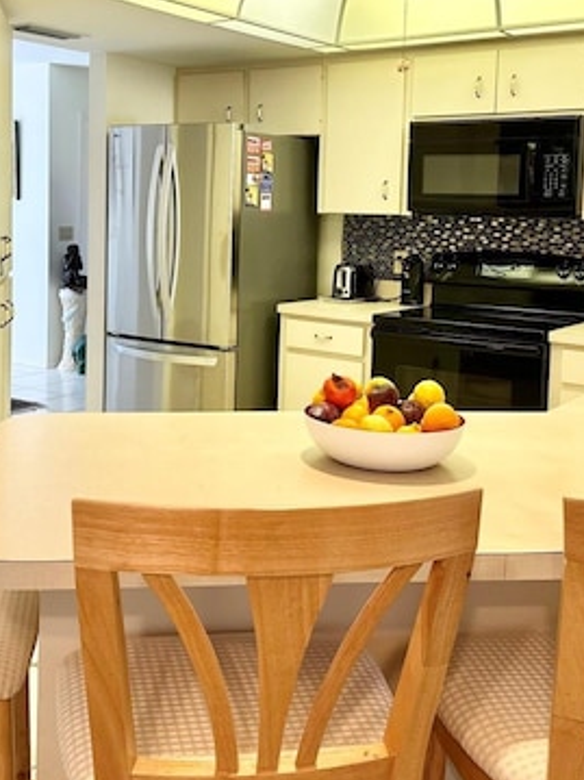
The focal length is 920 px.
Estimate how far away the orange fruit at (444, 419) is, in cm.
159.5
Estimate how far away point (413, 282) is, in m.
4.39
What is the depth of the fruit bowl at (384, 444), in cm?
158.2
